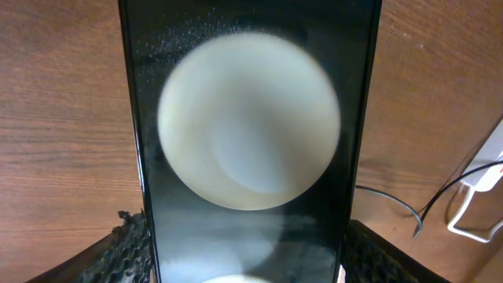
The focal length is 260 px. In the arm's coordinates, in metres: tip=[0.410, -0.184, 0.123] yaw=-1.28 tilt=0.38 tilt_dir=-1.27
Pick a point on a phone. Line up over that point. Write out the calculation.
Phone: at (277, 244)
Going straight down, the gripper lands at: (249, 232)
Gap right in the image ≈ 0.006 m
Gap up in the image ≈ 0.000 m
Image right, in the arm's axes = (cos(yaw), sin(yaw)) = (cos(-1.28), sin(-1.28)) = (0.287, -0.958)
Image up, in the arm's axes = (-sin(yaw), cos(yaw)) = (0.958, 0.287)
Move = gap right × image right + gap up × image up = 0.006 × (0.287, -0.958) + 0.000 × (0.958, 0.287) = (0.002, -0.006) m
New position = tip + move = (0.410, -0.184) + (0.002, -0.006) = (0.412, -0.190) m
Length of the move = √(0.002² + (-0.006)²) = 0.006 m
Lined up already (within 0.02 m)? 0.006 < 0.02, so yes
